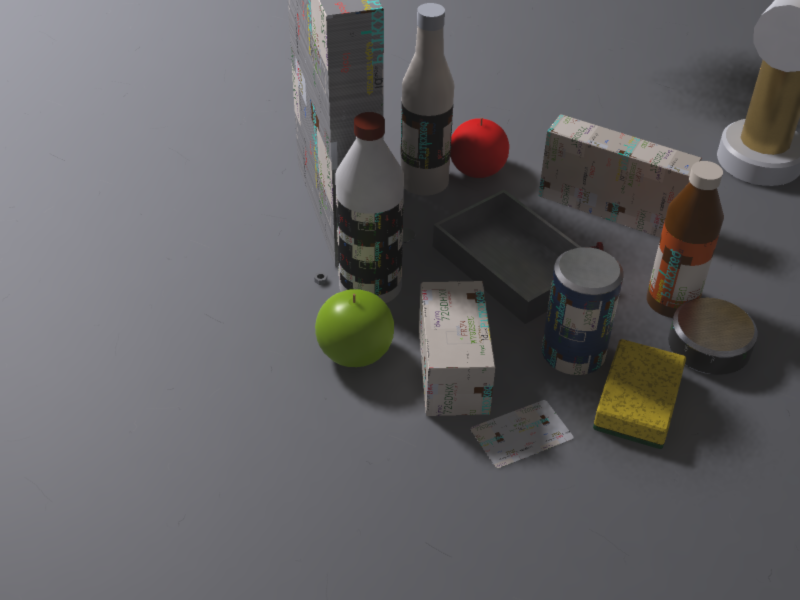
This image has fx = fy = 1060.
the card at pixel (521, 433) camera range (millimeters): 1019
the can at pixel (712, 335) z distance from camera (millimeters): 1070
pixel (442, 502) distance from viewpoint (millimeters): 962
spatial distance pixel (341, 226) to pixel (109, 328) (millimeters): 269
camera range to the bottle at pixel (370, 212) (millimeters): 1053
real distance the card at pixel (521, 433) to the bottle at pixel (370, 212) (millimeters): 263
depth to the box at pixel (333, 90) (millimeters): 1027
